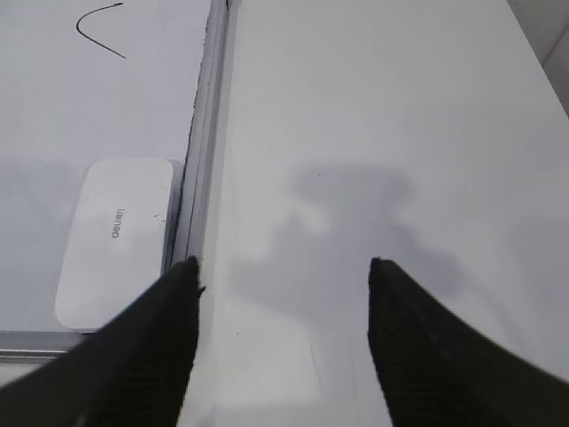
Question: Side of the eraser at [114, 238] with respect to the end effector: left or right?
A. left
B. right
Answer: A

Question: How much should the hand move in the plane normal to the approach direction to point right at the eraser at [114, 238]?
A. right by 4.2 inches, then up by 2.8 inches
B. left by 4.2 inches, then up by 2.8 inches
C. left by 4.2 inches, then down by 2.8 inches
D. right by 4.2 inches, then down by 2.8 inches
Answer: C

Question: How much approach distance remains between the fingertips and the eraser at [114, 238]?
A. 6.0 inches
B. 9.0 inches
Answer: A

